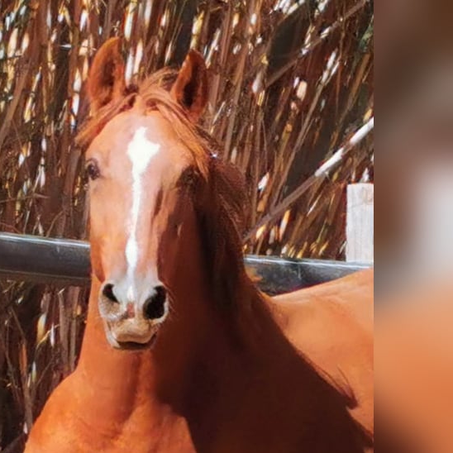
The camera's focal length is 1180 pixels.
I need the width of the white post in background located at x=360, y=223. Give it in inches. 3.6 in
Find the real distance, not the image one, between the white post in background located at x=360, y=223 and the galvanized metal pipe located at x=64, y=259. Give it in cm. 99.9 cm
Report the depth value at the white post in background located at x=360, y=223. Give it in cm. 396.4 cm
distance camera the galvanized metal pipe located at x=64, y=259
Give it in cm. 391.6 cm
